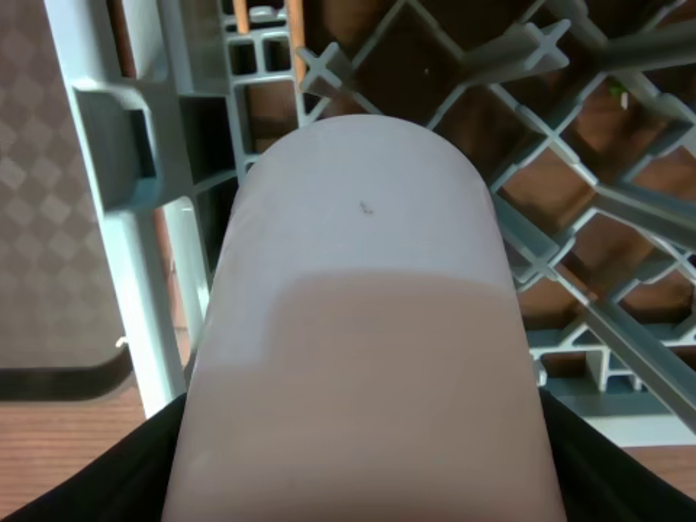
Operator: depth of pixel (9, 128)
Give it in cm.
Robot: The camera is 21.0 centimetres from pixel (9, 128).
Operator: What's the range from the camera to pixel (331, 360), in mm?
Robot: It's 65 millimetres away.
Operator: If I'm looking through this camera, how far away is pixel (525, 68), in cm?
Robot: 10.9 centimetres from the camera.
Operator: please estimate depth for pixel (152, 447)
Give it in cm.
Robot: It's roughly 7.2 centimetres from the lens.
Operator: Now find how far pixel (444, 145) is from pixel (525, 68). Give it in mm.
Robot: That's roughly 27 millimetres.
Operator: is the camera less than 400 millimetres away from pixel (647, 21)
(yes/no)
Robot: yes
